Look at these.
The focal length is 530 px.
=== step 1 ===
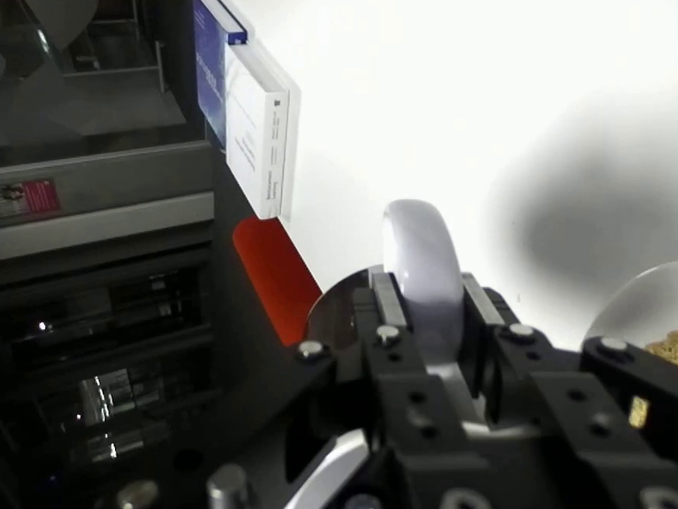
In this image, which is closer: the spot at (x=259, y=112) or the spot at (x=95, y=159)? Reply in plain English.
Of the spot at (x=259, y=112) and the spot at (x=95, y=159), the shallower in depth is the spot at (x=259, y=112).
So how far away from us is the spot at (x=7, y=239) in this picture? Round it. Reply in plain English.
The distance between the lens and the spot at (x=7, y=239) is 4.1 metres.
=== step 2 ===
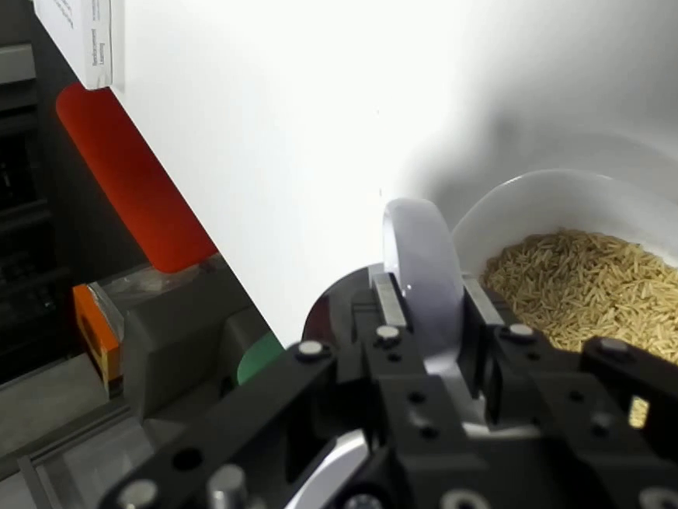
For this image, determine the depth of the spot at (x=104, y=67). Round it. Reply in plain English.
From the viewpoint of this photo, the spot at (x=104, y=67) is 0.7 metres away.
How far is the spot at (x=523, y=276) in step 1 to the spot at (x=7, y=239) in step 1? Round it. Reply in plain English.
A string stretched from the spot at (x=523, y=276) in step 1 to the spot at (x=7, y=239) in step 1 would measure 4.6 metres.
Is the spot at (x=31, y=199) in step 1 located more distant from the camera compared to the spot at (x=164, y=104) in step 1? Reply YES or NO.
NO.
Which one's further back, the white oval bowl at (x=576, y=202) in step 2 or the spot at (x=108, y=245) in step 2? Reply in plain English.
Looking at the white oval bowl at (x=576, y=202) in step 2 and the spot at (x=108, y=245) in step 2, the one further back is the spot at (x=108, y=245) in step 2.
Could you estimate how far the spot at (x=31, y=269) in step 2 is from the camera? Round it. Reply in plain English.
The distance from the camera to the spot at (x=31, y=269) in step 2 comes out to 5.9 metres.
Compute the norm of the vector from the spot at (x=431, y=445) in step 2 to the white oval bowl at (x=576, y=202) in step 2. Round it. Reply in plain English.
Measured in 3D, the distance from the spot at (x=431, y=445) in step 2 to the white oval bowl at (x=576, y=202) in step 2 is 0.2 metres.
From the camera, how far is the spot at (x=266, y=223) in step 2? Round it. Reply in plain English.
The spot at (x=266, y=223) in step 2 sits 0.6 metres from the camera.
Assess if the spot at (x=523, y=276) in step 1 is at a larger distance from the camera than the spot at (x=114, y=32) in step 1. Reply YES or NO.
NO.
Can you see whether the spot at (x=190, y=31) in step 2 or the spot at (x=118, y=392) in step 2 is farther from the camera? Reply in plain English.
Ranking the spot at (x=190, y=31) in step 2 and the spot at (x=118, y=392) in step 2 by depth, the farther comes out as the spot at (x=118, y=392) in step 2.
